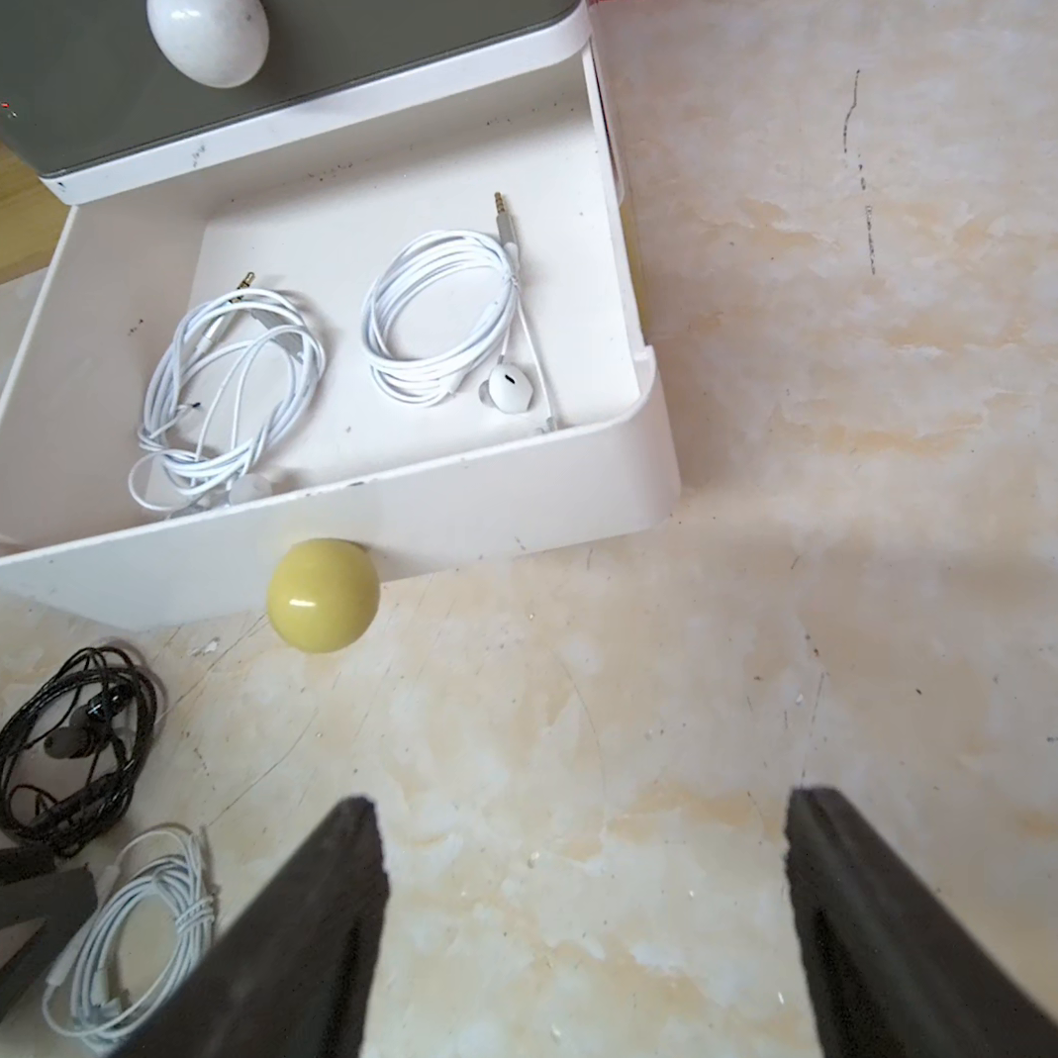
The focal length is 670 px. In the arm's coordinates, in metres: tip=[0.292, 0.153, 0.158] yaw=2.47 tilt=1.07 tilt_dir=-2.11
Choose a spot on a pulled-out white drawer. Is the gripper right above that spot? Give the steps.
Pulled-out white drawer: pixel (499, 490)
Going straight down, the gripper lands at: (686, 902)
Offset right in the picture ≈ -0.030 m
Offset up in the picture ≈ 0.078 m
Picture right, in the arm's axes = (cos(yaw), sin(yaw)) = (cos(2.47), sin(2.47)) = (-0.783, 0.622)
Picture up, in the arm's axes = (-sin(yaw), cos(yaw)) = (-0.622, -0.783)
Move = offset right × picture right + offset up × picture up = -0.030 × (-0.783, 0.622) + 0.078 × (-0.622, -0.783) = (-0.025, -0.080) m
New position = tip + move = (0.292, 0.153) + (-0.025, -0.080) = (0.267, 0.073) m
Length of the move = √((-0.025)² + (-0.080)²) = 0.084 m
Lined up (within 0.02 m)? 0.084 ≥ 0.02, so no
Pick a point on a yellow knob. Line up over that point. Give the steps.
Yellow knob: pixel (322, 597)
Going straight down, the gripper lands at: (686, 902)
Offset right in the picture ≈ -0.079 m
Offset up in the picture ≈ 0.057 m
Picture right, in the arm's axes = (cos(yaw), sin(yaw)) = (cos(2.47), sin(2.47)) = (-0.783, 0.622)
Picture up, in the arm's axes = (-sin(yaw), cos(yaw)) = (-0.622, -0.783)
Move = offset right × picture right + offset up × picture up = -0.079 × (-0.783, 0.622) + 0.057 × (-0.622, -0.783) = (0.026, -0.094) m
New position = tip + move = (0.292, 0.153) + (0.026, -0.094) = (0.318, 0.059) m
Length of the move = √(0.026² + (-0.094)²) = 0.098 m
Already lined up (within 0.02 m)? 0.098 ≥ 0.02, so no
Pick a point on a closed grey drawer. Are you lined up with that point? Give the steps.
Closed grey drawer: pixel (396, 6)
Going straight down, the gripper lands at: (686, 902)
Offset right in the picture ≈ -0.052 m
Offset up in the picture ≈ 0.200 m
Picture right, in the arm's axes = (cos(yaw), sin(yaw)) = (cos(2.47), sin(2.47)) = (-0.783, 0.622)
Picture up, in the arm's axes = (-sin(yaw), cos(yaw)) = (-0.622, -0.783)
Move = offset right × picture right + offset up × picture up = -0.052 × (-0.783, 0.622) + 0.200 × (-0.622, -0.783) = (-0.084, -0.189) m
New position = tip + move = (0.292, 0.153) + (-0.084, -0.189) = (0.208, -0.036) m
Length of the move = √((-0.084)² + (-0.189)²) = 0.207 m
Lined up (within 0.02 m)? 0.207 ≥ 0.02, so no
